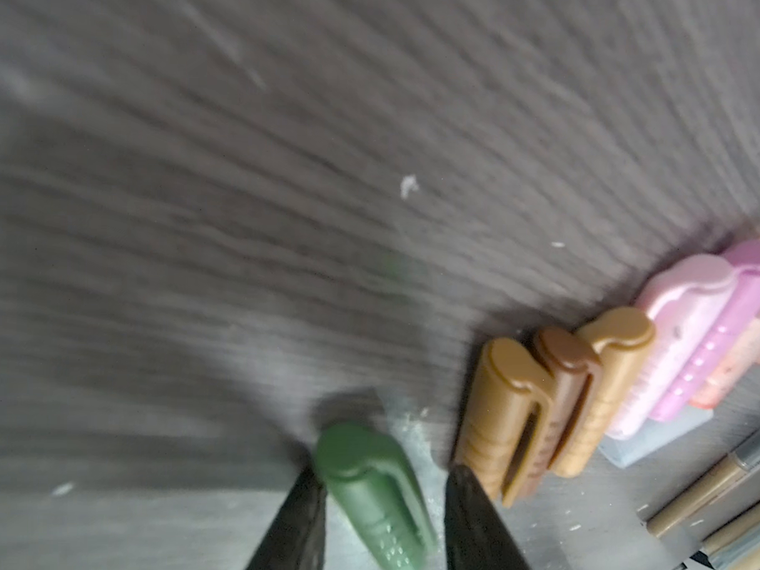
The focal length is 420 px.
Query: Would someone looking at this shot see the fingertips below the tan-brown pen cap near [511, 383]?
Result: yes
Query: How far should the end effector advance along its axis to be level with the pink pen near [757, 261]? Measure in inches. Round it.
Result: 1 inch
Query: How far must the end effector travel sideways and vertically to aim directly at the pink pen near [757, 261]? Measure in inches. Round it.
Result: 4 inches to the right, 2 inches up
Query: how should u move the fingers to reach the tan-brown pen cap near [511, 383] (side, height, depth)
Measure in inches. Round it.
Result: 1 inch to the right, 1 inch up, 0 inches forward
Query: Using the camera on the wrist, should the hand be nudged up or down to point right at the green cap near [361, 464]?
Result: up
